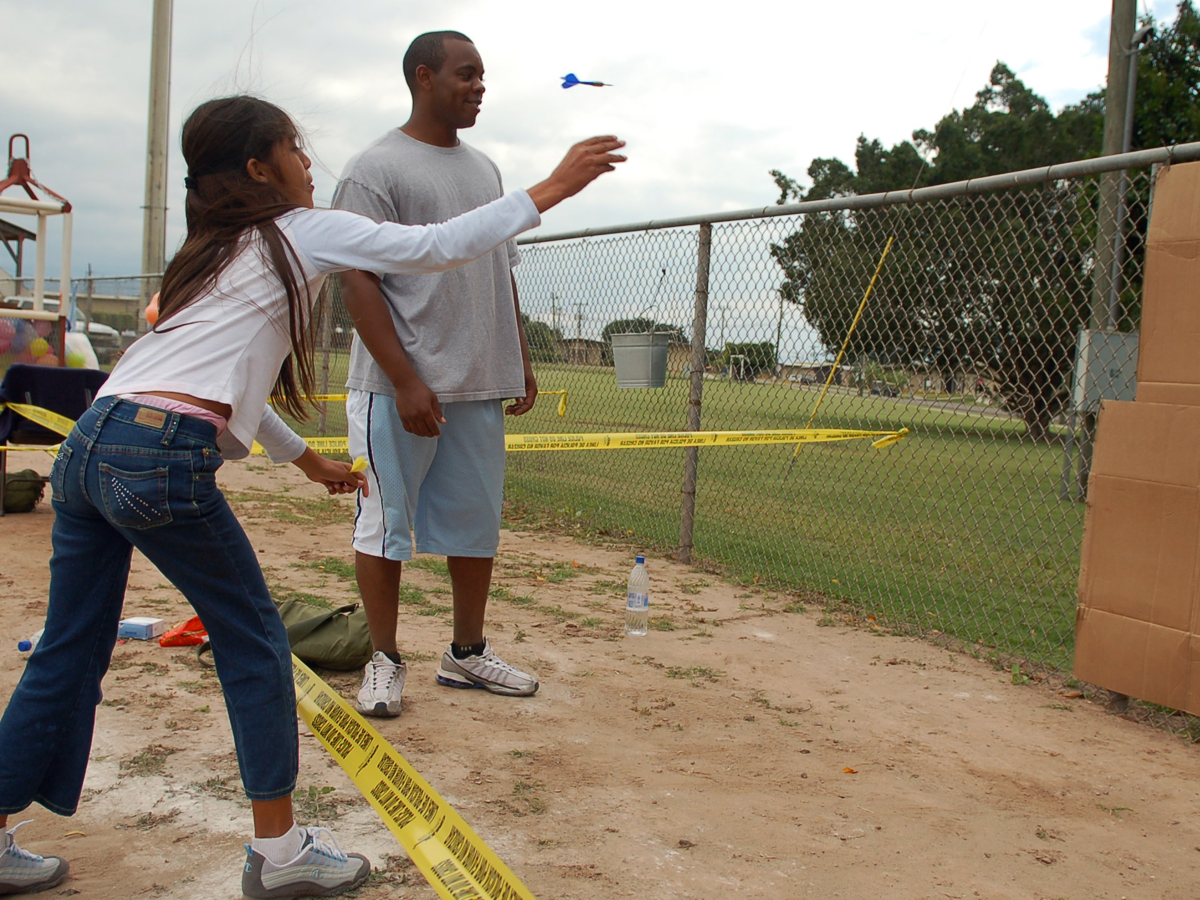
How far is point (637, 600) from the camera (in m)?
4.824
